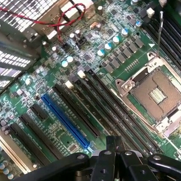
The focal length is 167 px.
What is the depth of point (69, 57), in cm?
22.0
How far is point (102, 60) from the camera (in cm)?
22.7
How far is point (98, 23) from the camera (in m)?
0.225
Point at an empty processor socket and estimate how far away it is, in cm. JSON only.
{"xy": [158, 94], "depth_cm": 22.4}
